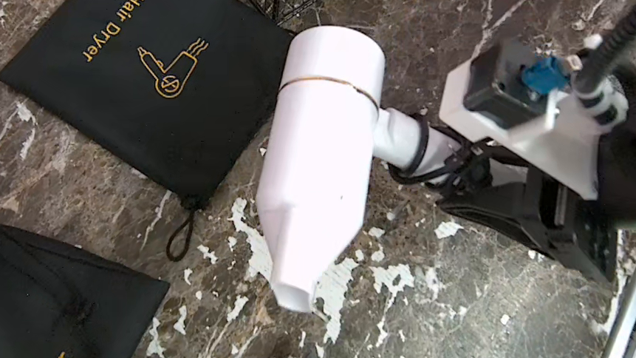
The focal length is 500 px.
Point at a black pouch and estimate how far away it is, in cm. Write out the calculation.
Position in the image: (154, 59)
Opposite edges: (65, 1), (255, 132)
Size in pixels = sqrt((255 - 65)^2 + (132 - 1)^2) = 231 px
True size ≈ 24.3 cm
Depth = focal length * true size / size in pixels = 500 * 24.3 / 231 = 52.6 cm
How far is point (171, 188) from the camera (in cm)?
45.6
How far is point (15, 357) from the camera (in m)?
0.343
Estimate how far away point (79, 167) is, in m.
0.473
